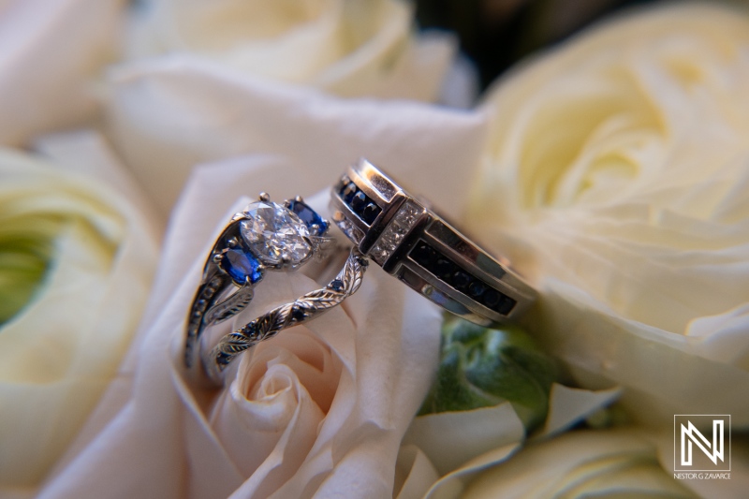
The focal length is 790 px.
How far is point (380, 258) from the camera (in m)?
0.072
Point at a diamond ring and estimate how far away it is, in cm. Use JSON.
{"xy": [426, 249], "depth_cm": 7.3}
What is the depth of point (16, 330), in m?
0.073
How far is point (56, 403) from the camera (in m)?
0.073
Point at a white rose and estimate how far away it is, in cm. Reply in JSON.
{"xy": [303, 370], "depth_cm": 6.8}
